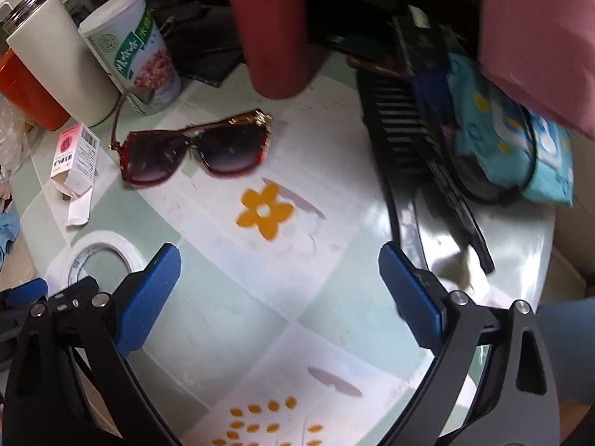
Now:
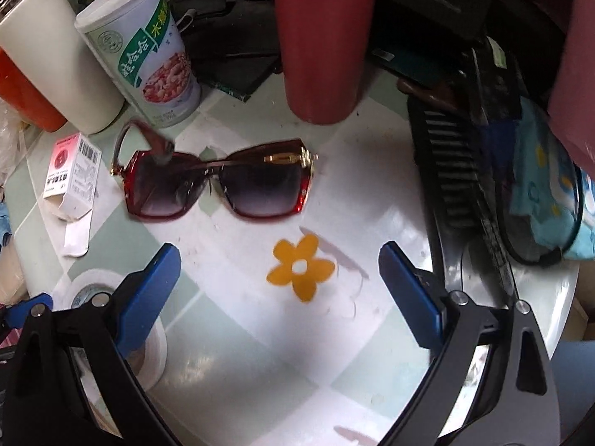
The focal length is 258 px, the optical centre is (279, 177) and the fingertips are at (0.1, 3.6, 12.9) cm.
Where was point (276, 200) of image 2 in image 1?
[241, 158]
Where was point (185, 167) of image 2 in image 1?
[169, 140]
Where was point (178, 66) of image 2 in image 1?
[161, 61]
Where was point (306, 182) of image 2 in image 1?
[264, 139]
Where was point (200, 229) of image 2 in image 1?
[182, 188]
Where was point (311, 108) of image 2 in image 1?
[270, 86]
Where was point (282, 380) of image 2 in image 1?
[255, 317]
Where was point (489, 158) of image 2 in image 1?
[423, 105]
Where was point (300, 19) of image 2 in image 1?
[247, 14]
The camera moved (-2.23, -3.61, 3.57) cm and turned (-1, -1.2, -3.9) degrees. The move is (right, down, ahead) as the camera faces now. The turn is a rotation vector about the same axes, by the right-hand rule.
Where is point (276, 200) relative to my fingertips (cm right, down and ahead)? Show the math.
Same point in image 1: (241, 158)
Lens distortion: small
With the camera's turn undone = (241, 158) rotated by (1, 1.2, 3.9) degrees = (248, 151)
Parallax in y = 151 - 200 = -49 px
Pixels from centre = 151 - 177 = -26 px
Depth = (focal length * move down - pixels from centre * move ahead) / parallax = (258 * (-3.61) - (-26) * 3.57) / (-49) = (-931.38 - (-92.82)) / (-49) = -838.56 / (-49) = 17.1 cm
Right of the camera = (x - centre x) * depth / focal length = (276 - 279) * 17.1 / 258 = -0.2 cm
Down from the camera = (y - centre y) * depth / focal length = (200 - 177) * 17.1 / 258 = 1.5 cm
From the fingertips = (right, down, depth) - fingertips = (-0.2, 1.5, 17.1) - (0.1, 3.6, 12.9) = (-0.3, -2.1, 4.2) cm
Would the fingertips close on that exact spot? no
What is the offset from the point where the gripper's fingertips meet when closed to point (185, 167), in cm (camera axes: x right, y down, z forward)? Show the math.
Same point in image 1: (169, 140)
Lens distortion: too large to triangulate
Depth by eye: about 17.9 cm
Right of the camera: about -6.9 cm
Down from the camera: about -0.7 cm
From the fingertips = (right, down, depth) - fingertips = (-6.9, -0.7, 17.9) - (0.1, 3.6, 12.9) = (-7.0, -4.3, 5.0) cm
Would the fingertips close on that exact spot? no
